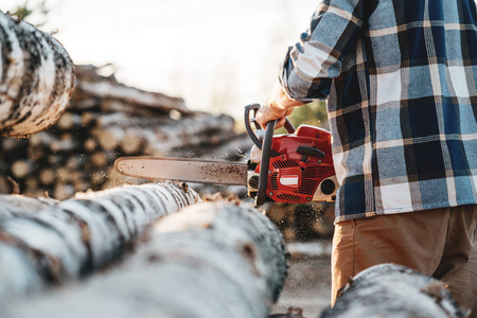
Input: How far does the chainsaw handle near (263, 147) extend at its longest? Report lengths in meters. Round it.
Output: 0.3
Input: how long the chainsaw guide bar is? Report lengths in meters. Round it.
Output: 0.5
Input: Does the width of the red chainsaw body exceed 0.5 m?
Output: no
